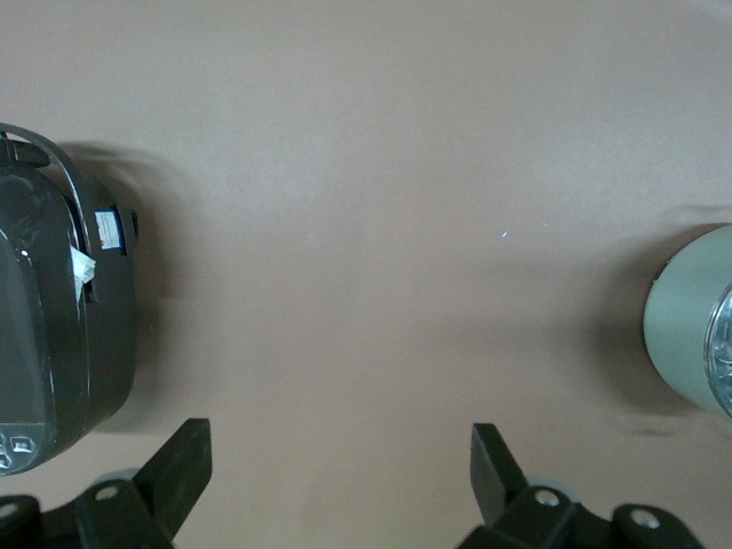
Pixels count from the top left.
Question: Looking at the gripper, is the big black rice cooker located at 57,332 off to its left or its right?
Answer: Left, that's it.

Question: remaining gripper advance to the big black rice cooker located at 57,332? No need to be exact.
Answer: Still 0.29 metres.

